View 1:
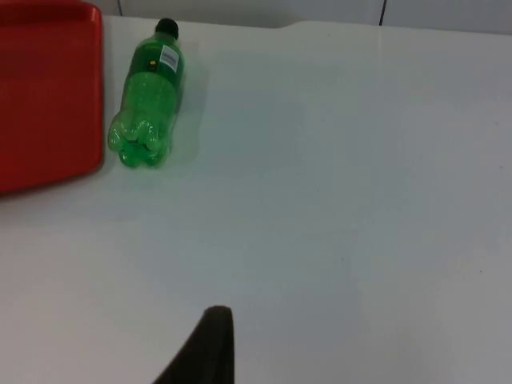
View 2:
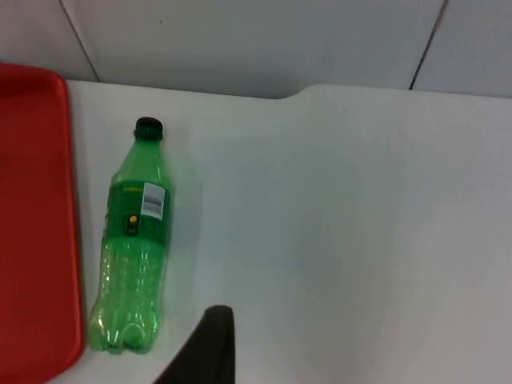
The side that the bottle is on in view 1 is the left.
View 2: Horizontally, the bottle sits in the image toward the left.
